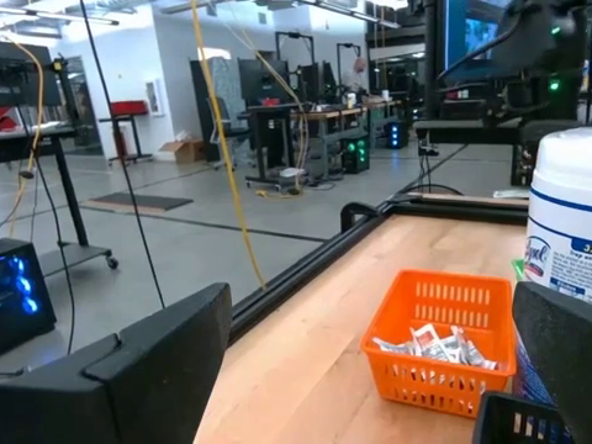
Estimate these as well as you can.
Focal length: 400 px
The point at (126,234) is how far from the camera? A rough figure will do.

3.0 m

How much distance separates the camera from the point at (416,320)? A rough figure will do.

0.4 m

Pick the farther one: the point at (195,328) or the point at (498,175).

the point at (498,175)

Say the depth of the point at (254,138). A rough figure will do.

3.9 m

Could you estimate how far the point at (61,257) is from the camera? A rough figure will do.

2.4 m

Distance between the point at (498,175) and the point at (416,320) please
A rough figure will do.

3.3 m

